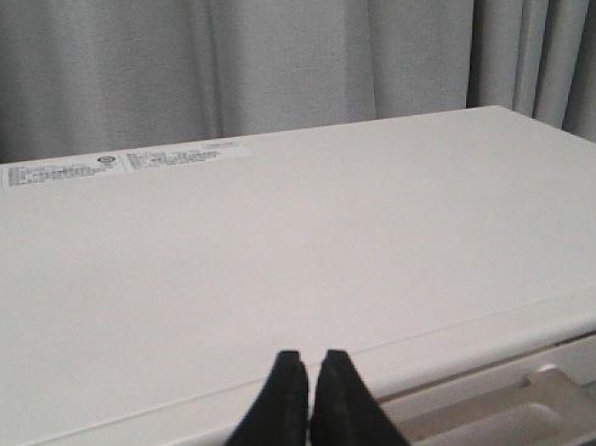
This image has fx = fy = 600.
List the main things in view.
pale flat surface, printed labels, grey backdrop, dark gripper tips, greyish-beige part at lower right

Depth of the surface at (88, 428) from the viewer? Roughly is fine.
The distance between the lens and the surface at (88, 428) is 14 cm.

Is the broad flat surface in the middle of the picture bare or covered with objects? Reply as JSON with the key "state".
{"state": "bare"}

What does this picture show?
A close view of a broad, pale, flat-topped object with printed labels near its far left edge, grey vertical folds or panels behind it, and dark gripper tips at the bottom.

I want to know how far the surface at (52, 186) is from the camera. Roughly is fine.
The camera's distance to the surface at (52, 186) comes out to 27 cm.

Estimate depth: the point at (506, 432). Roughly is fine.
Measured from the camera, the point at (506, 432) is 16 cm away.

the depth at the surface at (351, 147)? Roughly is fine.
From the viewpoint of this photo, the surface at (351, 147) is 32 cm away.

